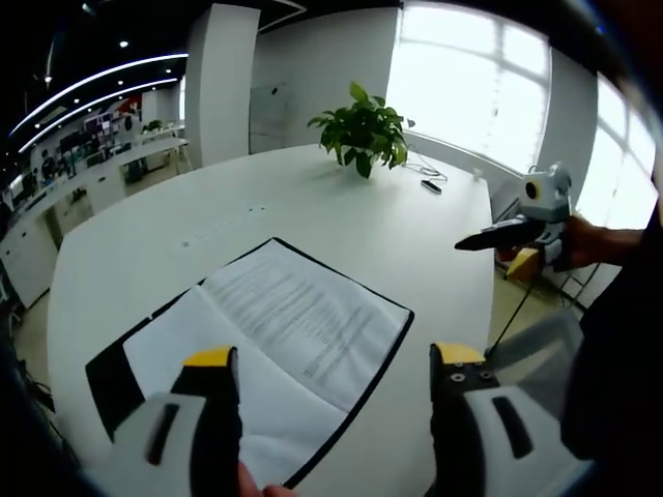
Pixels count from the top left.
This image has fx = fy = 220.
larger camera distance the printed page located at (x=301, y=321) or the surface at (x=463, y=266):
The surface at (x=463, y=266)
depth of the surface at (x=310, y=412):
19 cm
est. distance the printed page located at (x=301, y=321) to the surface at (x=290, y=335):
3 cm
